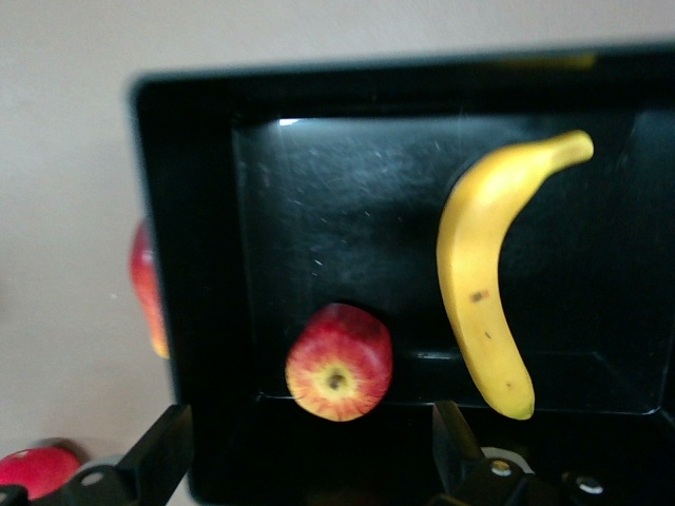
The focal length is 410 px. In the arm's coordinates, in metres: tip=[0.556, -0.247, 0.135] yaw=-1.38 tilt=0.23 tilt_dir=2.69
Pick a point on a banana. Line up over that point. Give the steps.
Banana: at (496, 189)
Going straight down, the gripper lands at: (344, 318)
Error right in the image ≈ 0.088 m
Error up in the image ≈ 0.077 m
Image right, in the arm's axes = (cos(yaw), sin(yaw)) = (cos(-1.38), sin(-1.38)) = (0.190, -0.982)
Image up, in the arm's axes = (-sin(yaw), cos(yaw)) = (0.982, 0.190)
Move = error right × image right + error up × image up = 0.088 × (0.190, -0.982) + 0.077 × (0.982, 0.190) = (0.092, -0.072) m
New position = tip + move = (0.556, -0.247) + (0.092, -0.072) = (0.648, -0.319) m
Distance to move = √(0.092² + (-0.072)²) = 0.117 m
Lined up before moving (within 0.02 m)? 0.117 ≥ 0.02, so no
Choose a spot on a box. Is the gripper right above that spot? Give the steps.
Box: at (299, 181)
Going straight down, the gripper lands at: (344, 318)
Error right in the image ≈ -0.037 m
Error up in the image ≈ 0.078 m
Image right, in the arm's axes = (cos(yaw), sin(yaw)) = (cos(-1.38), sin(-1.38)) = (0.190, -0.982)
Image up, in the arm's axes = (-sin(yaw), cos(yaw)) = (0.982, 0.190)
Move = error right × image right + error up × image up = -0.037 × (0.190, -0.982) + 0.078 × (0.982, 0.190) = (0.070, 0.051) m
New position = tip + move = (0.556, -0.247) + (0.070, 0.051) = (0.626, -0.196) m
Distance to move = √(0.070² + 0.051²) = 0.087 m
Lined up (within 0.02 m)? 0.087 ≥ 0.02, so no
